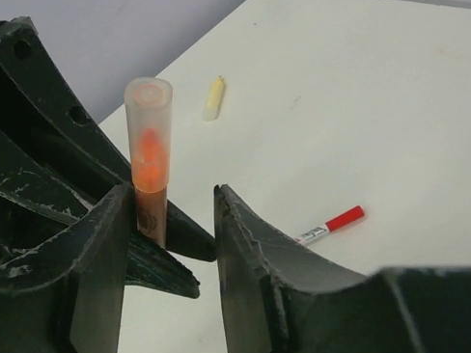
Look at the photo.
Question: Would an arrow drawn from the gripper pointing away from the red-ended pen at column 331, row 226 aim to the right or left?
Answer: left

Question: Turned upside down by a half turn, would the image show the cap at column 147, row 139 in its left half?
Answer: no

Question: A curtain is raised over the photo from its bottom edge. Which of the red-ended pen at column 331, row 226 or the cap at column 147, row 139 gets covered first?
Answer: the red-ended pen

